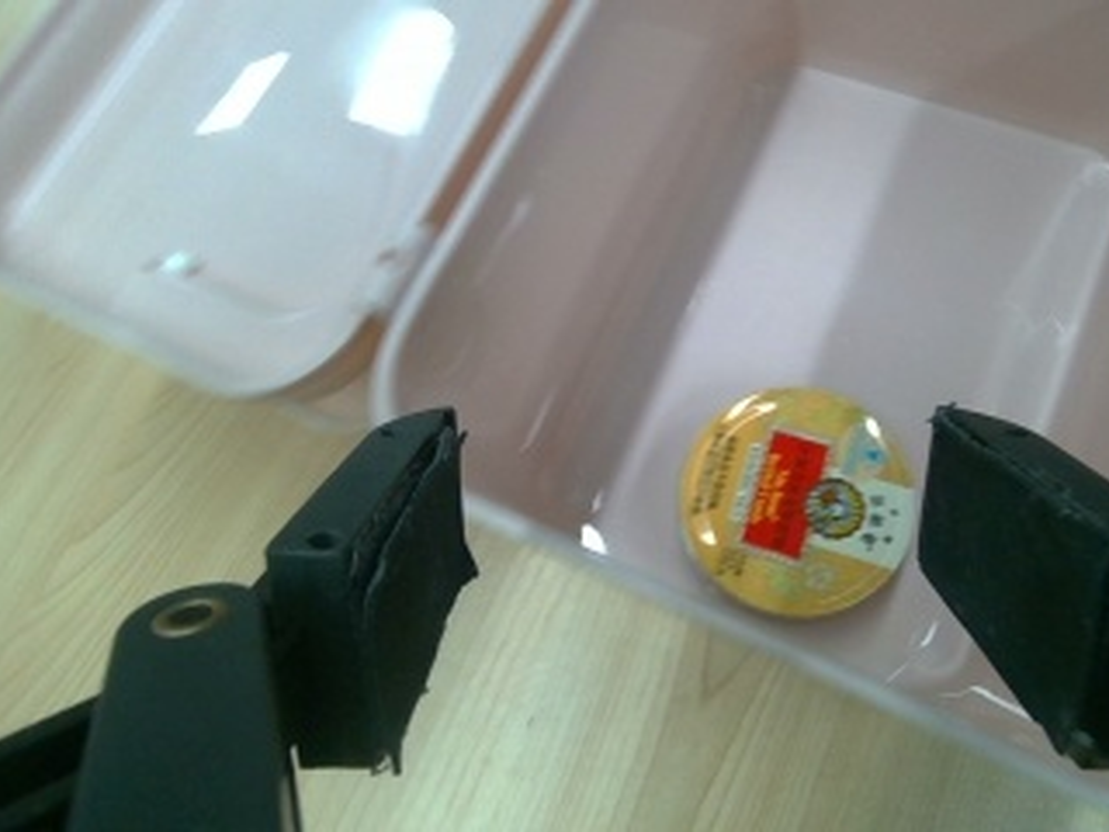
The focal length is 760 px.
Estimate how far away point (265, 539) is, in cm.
27.1
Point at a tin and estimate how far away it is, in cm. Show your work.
Pixel: (802, 500)
Edge pixels: (798, 390), (798, 615)
Size in the image = 615 - 390 = 225 px
Real size ≈ 6.6 cm
Distance = focal length · real size / size in the image = 760 · 6.6 / 225 = 22.3 cm
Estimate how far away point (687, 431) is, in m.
0.26
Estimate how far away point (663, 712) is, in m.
0.24
